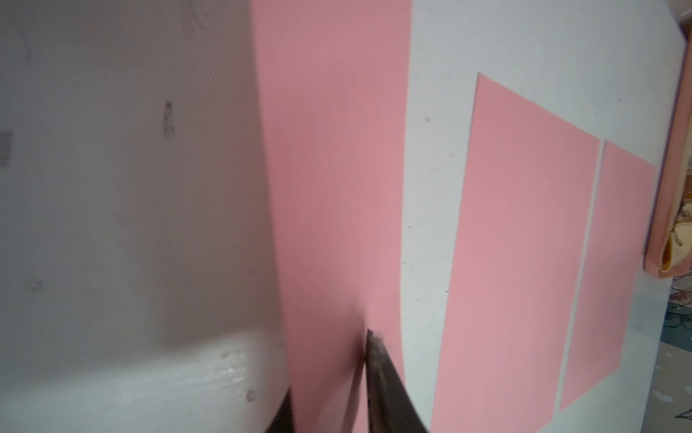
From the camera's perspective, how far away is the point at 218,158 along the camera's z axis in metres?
0.088

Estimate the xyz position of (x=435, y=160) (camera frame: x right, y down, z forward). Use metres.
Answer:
(0.052, -0.027, 0.138)

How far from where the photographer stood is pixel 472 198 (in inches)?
6.24

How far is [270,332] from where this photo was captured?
108 mm

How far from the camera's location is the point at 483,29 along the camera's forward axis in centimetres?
14.5

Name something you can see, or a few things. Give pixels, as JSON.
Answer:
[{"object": "paper", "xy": [337, 188]}]

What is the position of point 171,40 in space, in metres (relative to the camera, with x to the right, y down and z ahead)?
(-0.056, -0.051, 0.078)

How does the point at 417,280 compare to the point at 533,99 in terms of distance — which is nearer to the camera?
the point at 417,280

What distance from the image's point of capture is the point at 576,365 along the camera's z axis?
289 millimetres

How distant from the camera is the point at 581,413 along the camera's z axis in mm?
320

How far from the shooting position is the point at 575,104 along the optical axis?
0.695 ft

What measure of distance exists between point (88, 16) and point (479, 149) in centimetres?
18.3

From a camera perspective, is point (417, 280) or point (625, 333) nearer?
point (417, 280)

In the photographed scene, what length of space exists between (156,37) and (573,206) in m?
0.324

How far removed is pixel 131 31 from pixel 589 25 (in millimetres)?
320

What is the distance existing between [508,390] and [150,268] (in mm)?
281

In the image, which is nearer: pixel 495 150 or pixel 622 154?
pixel 495 150

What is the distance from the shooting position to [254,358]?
10.7 centimetres
